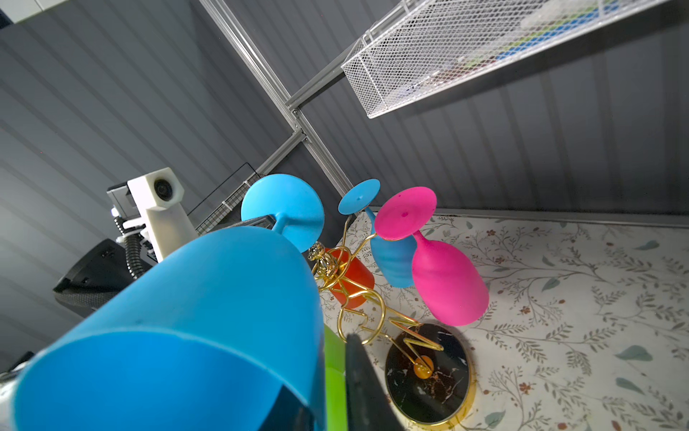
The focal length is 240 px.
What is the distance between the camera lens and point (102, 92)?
0.602 meters

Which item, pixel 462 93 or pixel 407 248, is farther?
pixel 462 93

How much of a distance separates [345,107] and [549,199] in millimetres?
529

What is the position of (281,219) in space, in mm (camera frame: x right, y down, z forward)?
(-45, 8, 217)

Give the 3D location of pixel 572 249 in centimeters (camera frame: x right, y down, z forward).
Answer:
(42.7, 6.5, 42.7)

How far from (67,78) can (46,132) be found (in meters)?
0.129

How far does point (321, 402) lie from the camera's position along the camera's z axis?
0.064 meters

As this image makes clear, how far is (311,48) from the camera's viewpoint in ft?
2.050

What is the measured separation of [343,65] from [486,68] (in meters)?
0.234

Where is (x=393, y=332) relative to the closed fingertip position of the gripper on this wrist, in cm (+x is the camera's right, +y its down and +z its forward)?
(13.6, 20.0, 43.2)

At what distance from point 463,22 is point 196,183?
2.358 feet

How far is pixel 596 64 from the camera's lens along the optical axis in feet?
1.080

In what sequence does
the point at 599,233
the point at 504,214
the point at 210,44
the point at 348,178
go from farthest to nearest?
the point at 348,178
the point at 210,44
the point at 504,214
the point at 599,233

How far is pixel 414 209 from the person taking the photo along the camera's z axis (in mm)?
269

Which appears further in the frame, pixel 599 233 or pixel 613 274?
pixel 599 233

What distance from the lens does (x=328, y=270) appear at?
1.024ft

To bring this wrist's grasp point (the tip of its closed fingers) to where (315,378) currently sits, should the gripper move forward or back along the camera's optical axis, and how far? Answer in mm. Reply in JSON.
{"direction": "back", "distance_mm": 28}

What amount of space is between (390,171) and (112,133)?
0.764 m

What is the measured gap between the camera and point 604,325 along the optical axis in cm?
33.7

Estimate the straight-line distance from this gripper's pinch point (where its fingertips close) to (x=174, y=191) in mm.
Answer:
213

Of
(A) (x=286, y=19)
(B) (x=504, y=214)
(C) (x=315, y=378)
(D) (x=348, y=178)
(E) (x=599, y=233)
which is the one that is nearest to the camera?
(C) (x=315, y=378)

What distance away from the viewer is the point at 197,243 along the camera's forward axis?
0.091m

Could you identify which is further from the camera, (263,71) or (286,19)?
(263,71)

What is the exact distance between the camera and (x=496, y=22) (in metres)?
0.291

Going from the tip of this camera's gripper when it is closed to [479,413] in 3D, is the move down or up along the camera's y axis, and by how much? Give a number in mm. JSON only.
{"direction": "down", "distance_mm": 230}

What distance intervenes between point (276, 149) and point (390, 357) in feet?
2.215

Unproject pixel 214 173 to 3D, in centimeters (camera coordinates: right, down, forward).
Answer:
(-36.2, -10.5, 74.3)
